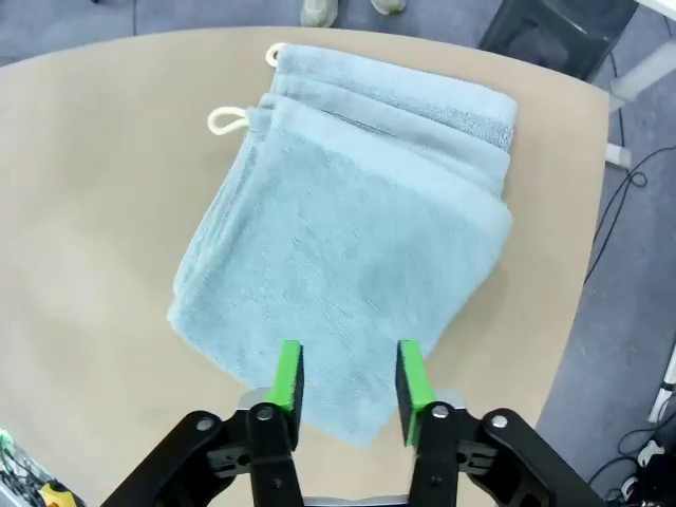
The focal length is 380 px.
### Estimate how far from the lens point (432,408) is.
10.2 centimetres.

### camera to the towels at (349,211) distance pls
23.6 centimetres.

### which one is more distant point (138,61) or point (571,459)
Point (571,459).

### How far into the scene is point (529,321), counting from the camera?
24.8 centimetres.

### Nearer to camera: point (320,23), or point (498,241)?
Point (498,241).

